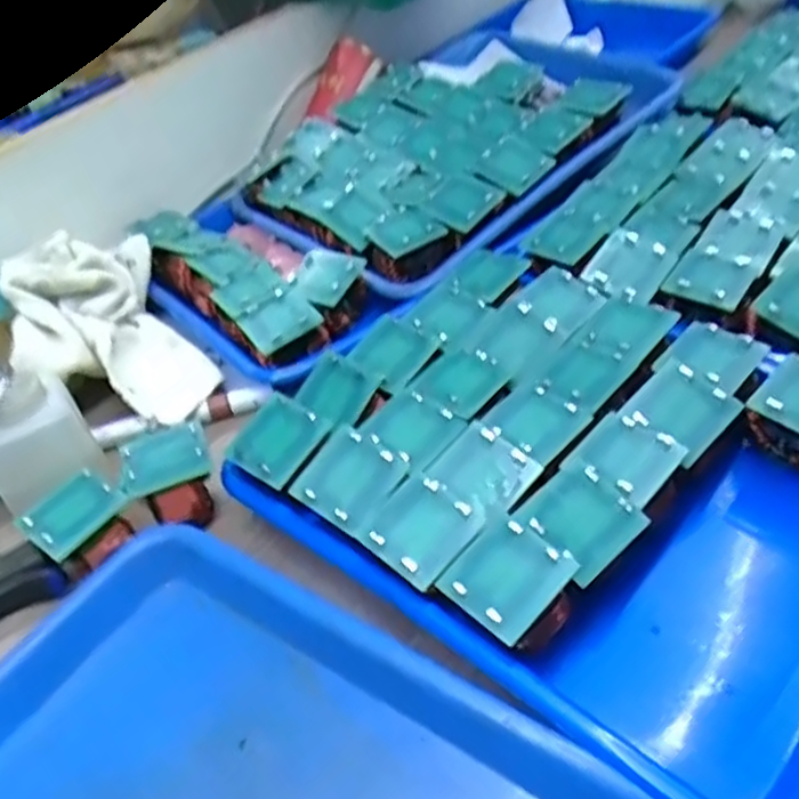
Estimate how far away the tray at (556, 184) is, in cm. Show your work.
Edge pixels: (232, 207), (680, 77)
Actual span ≈ 39.8 cm
Apparent span = √((680 - 232)² + (207 - 77)²) = 466 px
Focal length ≈ 810 px
Distance = focal length · actual span / apparent span = 810 · 39.8 / 466 = 69.2 cm
